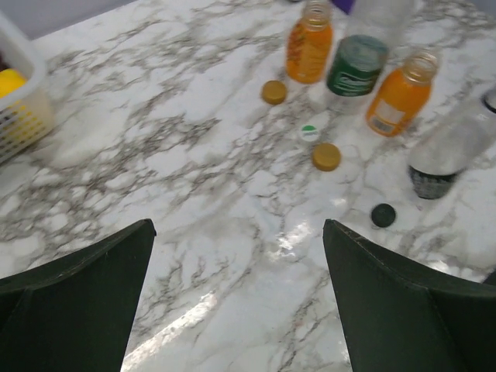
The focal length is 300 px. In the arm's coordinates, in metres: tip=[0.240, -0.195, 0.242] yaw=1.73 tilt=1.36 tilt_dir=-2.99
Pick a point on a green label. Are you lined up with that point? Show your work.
Green label: pixel (360, 58)
Spot straight below the gripper: (241, 296)
Error right in the image ≈ 0.145 m
Error up in the image ≈ 0.262 m
Image right, in the arm's axes = (cos(yaw), sin(yaw)) = (cos(1.73), sin(1.73)) = (-0.159, 0.987)
Image up, in the arm's axes = (-sin(yaw), cos(yaw)) = (-0.987, -0.159)
Move = error right · image right + error up · image up = 0.145 · (-0.159, 0.987) + 0.262 · (-0.987, -0.159) = (-0.282, 0.101) m
Target = tip + move = (0.240, -0.195) + (-0.282, 0.101) = (-0.042, -0.094) m
Length of the move = √((-0.282)² + 0.101²) = 0.300 m
Lined up (within 0.02 m)? 0.300 ≥ 0.02, so no
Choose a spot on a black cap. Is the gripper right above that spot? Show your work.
Black cap: pixel (383, 215)
Spot straight below the gripper: (241, 296)
Error right in the image ≈ 0.177 m
Error up in the image ≈ 0.094 m
Image right, in the arm's axes = (cos(yaw), sin(yaw)) = (cos(1.73), sin(1.73)) = (-0.159, 0.987)
Image up, in the arm's axes = (-sin(yaw), cos(yaw)) = (-0.987, -0.159)
Move = error right · image right + error up · image up = 0.177 · (-0.159, 0.987) + 0.094 · (-0.987, -0.159) = (-0.121, 0.160) m
Target = tip + move = (0.240, -0.195) + (-0.121, 0.160) = (0.119, -0.035) m
Length of the move = √((-0.121)² + 0.160²) = 0.201 m
Lined up (within 0.02 m)? 0.201 ≥ 0.02, so no
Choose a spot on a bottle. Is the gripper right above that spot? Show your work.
Bottle: pixel (311, 38)
Spot straight below the gripper: (241, 296)
Error right in the image ≈ 0.094 m
Error up in the image ≈ 0.325 m
Image right, in the arm's axes = (cos(yaw), sin(yaw)) = (cos(1.73), sin(1.73)) = (-0.159, 0.987)
Image up, in the arm's axes = (-sin(yaw), cos(yaw)) = (-0.987, -0.159)
Move = error right · image right + error up · image up = 0.094 · (-0.159, 0.987) + 0.325 · (-0.987, -0.159) = (-0.336, 0.041) m
Target = tip + move = (0.240, -0.195) + (-0.336, 0.041) = (-0.096, -0.154) m
Length of the move = √((-0.336)² + 0.041²) = 0.338 m
Lined up (within 0.02 m)? 0.338 ≥ 0.02, so no
